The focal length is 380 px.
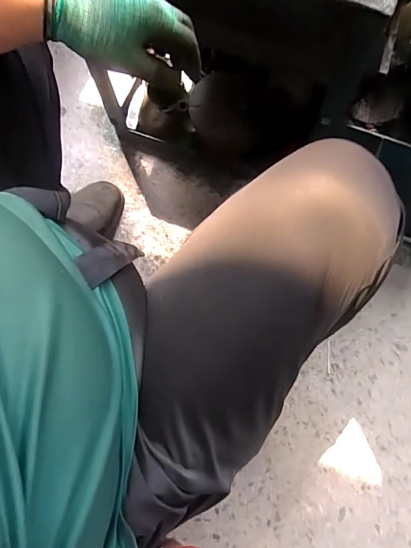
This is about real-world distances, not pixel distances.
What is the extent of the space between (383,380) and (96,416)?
0.659 meters

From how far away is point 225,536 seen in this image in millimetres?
675

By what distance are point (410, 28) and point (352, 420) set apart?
2.182 ft

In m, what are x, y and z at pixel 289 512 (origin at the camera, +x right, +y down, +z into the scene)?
(0.161, 0.456, 0.675)

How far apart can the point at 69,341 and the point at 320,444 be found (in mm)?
619

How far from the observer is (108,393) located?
0.925 ft

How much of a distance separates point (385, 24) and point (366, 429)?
0.660m

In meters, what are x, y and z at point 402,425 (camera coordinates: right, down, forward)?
(0.394, 0.306, 0.705)

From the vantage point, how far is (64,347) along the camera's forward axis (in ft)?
0.837

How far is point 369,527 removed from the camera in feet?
2.127

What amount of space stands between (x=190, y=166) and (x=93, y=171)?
0.218 metres

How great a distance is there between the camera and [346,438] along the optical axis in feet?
2.305

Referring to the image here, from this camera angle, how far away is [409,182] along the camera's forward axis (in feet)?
2.059

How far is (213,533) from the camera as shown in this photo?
680 millimetres

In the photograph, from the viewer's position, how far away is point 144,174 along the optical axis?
0.886 metres

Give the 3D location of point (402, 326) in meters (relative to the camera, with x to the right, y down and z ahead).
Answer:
(0.418, 0.115, 0.760)

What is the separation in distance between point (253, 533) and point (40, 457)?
624 mm

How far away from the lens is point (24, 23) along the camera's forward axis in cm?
38.2
